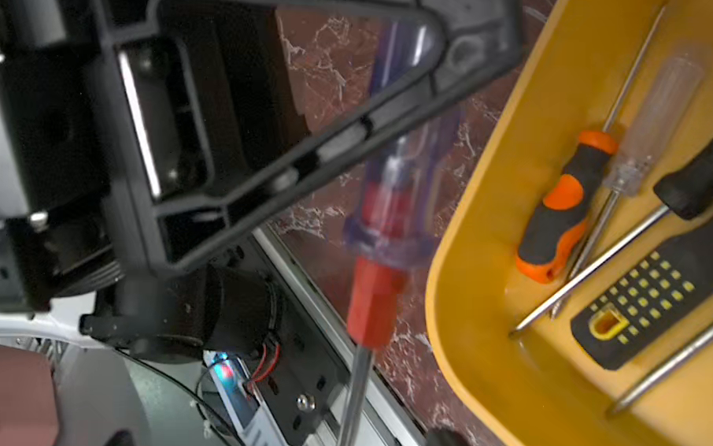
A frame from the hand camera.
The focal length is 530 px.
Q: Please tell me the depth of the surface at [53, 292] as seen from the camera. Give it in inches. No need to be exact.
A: 4 inches
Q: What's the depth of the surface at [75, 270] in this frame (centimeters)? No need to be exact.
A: 11 centimeters
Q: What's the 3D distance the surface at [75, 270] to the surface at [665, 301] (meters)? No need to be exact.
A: 0.24 meters
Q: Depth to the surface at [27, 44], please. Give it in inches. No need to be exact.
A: 4 inches
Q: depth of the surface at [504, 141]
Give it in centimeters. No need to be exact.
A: 28 centimeters
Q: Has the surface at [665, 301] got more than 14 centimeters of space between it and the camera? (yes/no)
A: yes
